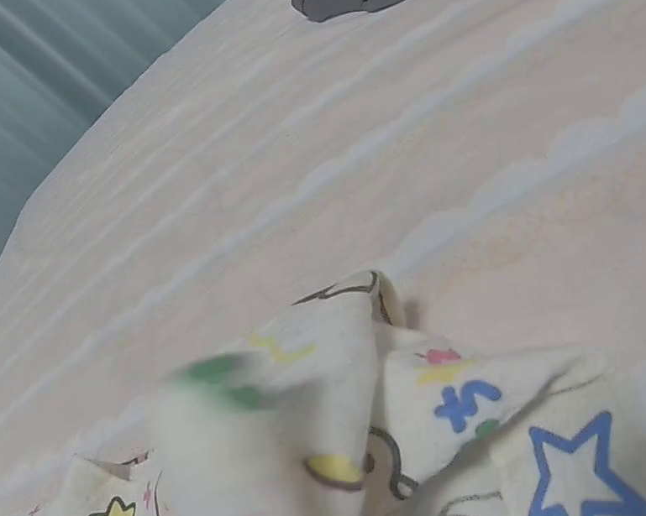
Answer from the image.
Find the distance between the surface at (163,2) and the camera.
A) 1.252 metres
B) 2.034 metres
A)
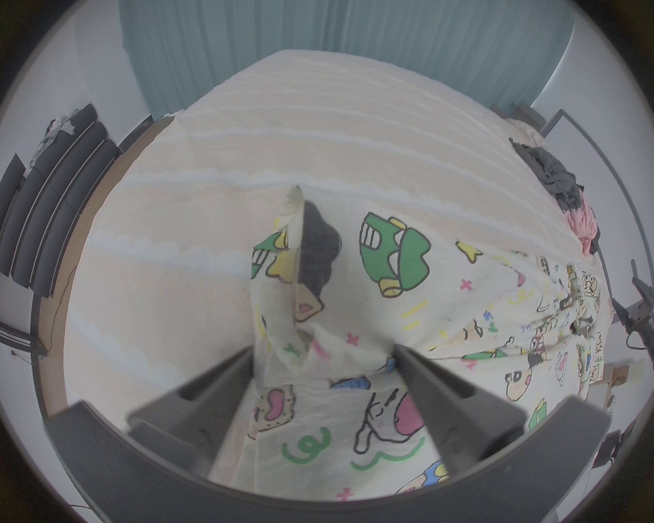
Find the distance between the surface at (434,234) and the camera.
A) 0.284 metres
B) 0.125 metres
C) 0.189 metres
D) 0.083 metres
B)
